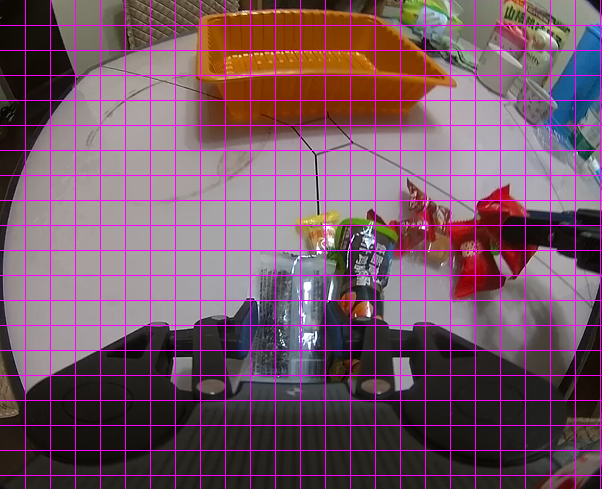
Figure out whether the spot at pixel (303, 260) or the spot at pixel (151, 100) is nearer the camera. the spot at pixel (303, 260)
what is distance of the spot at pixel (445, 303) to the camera 19.5 cm
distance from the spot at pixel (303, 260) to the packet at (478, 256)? 14.0 cm
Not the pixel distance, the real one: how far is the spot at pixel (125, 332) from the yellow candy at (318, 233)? 15.7 cm
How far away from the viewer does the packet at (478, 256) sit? 18.5 cm
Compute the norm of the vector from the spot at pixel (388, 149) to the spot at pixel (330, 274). 16.9 cm
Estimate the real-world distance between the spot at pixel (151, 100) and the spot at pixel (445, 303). 37.8 cm
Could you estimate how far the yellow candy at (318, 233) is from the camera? 20.1 cm
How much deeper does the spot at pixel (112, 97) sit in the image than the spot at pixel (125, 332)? 12.3 cm
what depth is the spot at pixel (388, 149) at 26.8 cm
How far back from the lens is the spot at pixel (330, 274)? 16.7 cm
